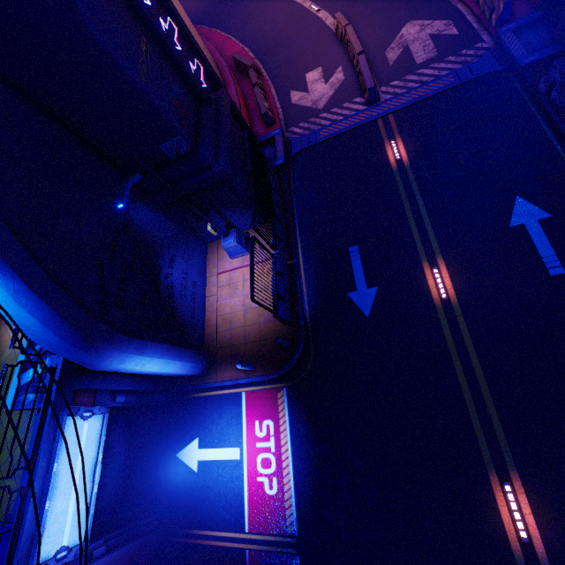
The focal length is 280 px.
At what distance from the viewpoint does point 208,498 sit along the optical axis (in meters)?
10.2

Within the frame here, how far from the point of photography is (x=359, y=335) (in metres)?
10.0

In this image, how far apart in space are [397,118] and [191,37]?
9041 millimetres

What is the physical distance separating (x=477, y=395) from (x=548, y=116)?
10015 mm

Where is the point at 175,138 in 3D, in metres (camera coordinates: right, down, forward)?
(-3.54, -4.76, 9.32)

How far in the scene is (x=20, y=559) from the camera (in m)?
6.78

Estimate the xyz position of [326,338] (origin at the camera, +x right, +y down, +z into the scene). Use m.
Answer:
(1.62, 2.08, 10.49)

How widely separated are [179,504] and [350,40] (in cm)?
2247

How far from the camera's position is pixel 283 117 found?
51.5ft

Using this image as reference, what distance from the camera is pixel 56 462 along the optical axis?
24.8 feet

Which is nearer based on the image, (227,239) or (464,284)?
(464,284)

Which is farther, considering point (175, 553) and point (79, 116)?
point (175, 553)

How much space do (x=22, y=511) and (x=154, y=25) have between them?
14.0 meters

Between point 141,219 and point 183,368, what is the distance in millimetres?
5863

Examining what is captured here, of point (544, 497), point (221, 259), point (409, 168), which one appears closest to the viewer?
point (544, 497)

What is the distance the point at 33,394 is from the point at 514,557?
13542 millimetres

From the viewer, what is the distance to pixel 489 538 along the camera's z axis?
7.09m

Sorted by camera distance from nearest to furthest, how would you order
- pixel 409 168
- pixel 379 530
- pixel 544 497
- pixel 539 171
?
1. pixel 544 497
2. pixel 379 530
3. pixel 539 171
4. pixel 409 168

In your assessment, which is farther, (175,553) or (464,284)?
(175,553)

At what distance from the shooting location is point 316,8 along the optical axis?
17938 millimetres

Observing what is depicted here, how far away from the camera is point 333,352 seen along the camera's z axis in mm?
10211

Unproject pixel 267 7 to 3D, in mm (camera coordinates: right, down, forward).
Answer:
(-1127, -20062, 20609)

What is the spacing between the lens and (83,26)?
6.51m
